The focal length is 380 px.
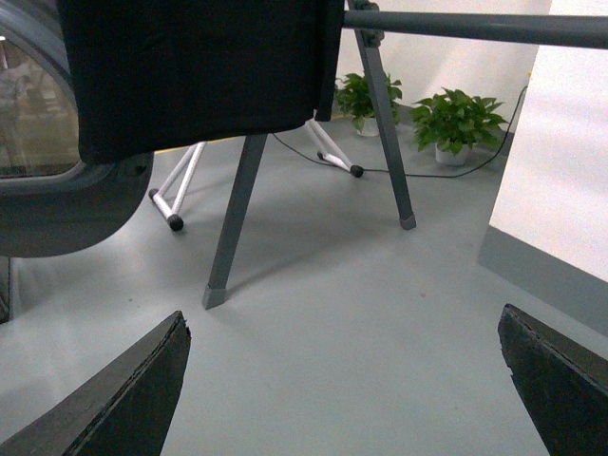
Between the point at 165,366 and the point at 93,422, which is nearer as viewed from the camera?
the point at 93,422

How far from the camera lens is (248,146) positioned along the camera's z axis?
2.412 ft

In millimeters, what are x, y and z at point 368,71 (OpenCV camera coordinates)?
(149, -375, 878)

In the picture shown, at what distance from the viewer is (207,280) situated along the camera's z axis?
1.001m

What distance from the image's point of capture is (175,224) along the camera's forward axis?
119.8 centimetres

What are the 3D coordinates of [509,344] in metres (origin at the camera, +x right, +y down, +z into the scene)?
(0.053, 0.029, 0.097)

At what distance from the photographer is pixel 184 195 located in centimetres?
128.4

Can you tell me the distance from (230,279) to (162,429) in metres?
0.935

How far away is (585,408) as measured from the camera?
0.240 feet

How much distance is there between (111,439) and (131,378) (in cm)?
1.1

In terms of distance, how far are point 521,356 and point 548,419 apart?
14 mm

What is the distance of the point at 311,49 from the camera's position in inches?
23.65

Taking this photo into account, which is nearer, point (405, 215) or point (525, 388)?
point (525, 388)

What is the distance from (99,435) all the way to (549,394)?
0.091 meters

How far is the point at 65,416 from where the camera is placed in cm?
6.6

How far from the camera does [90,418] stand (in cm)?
6.4

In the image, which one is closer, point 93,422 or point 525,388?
point 93,422
